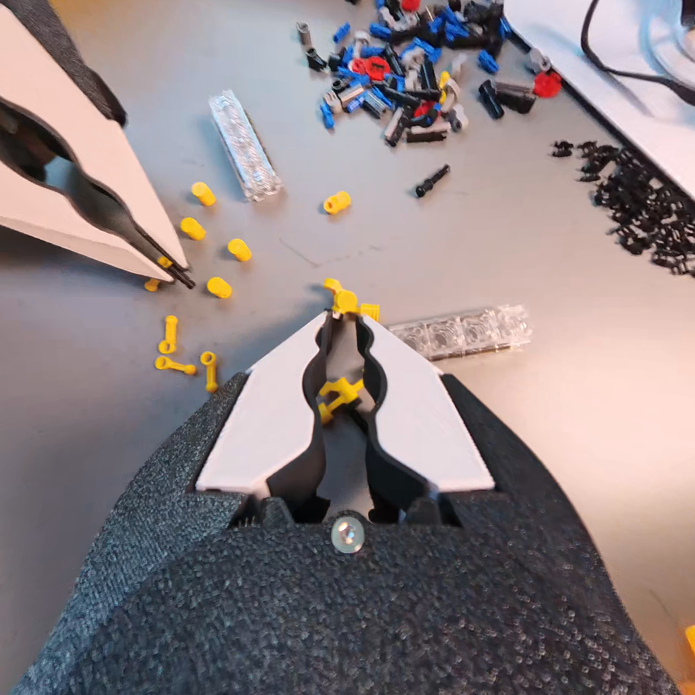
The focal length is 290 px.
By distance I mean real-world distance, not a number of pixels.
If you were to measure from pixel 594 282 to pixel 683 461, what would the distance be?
0.093m

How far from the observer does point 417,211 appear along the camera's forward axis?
0.173m

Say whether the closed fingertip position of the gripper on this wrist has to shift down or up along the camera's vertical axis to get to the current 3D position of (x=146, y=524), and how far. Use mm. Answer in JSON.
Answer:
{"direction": "down", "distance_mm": 49}

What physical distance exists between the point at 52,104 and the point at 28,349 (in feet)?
0.461

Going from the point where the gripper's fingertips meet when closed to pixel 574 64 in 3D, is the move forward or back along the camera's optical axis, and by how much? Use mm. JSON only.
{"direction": "forward", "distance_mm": 25}

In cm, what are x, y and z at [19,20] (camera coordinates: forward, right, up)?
(10.6, -11.9, 11.9)

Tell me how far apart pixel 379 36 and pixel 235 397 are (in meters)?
0.258

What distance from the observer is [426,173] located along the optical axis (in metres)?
0.177

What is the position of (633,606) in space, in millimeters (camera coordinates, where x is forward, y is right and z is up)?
(127, 124, -113)

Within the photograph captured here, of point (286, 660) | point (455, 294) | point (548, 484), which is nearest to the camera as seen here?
point (286, 660)

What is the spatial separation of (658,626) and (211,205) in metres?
0.311

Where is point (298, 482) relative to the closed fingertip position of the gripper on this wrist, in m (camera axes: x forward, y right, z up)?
(-0.083, -0.012, -0.047)

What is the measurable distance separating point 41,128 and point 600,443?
28.2 cm

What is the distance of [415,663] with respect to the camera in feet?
0.127

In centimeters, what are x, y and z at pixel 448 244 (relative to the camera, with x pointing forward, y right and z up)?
(16.7, 5.8, 5.9)

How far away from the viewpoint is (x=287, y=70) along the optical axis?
0.203 meters

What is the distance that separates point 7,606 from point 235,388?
0.194m

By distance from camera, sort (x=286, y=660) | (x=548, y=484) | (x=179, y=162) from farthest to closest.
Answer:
(x=179, y=162) > (x=548, y=484) > (x=286, y=660)

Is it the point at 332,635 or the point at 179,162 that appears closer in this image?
the point at 332,635

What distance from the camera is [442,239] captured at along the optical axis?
169mm

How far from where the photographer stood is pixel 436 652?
0.040 m

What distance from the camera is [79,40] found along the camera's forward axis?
226mm

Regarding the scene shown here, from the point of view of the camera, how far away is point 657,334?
5.80 inches

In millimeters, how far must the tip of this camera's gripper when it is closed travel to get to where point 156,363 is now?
115

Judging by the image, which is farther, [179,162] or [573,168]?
[179,162]

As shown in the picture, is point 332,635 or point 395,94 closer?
point 332,635

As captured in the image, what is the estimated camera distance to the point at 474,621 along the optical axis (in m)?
0.042
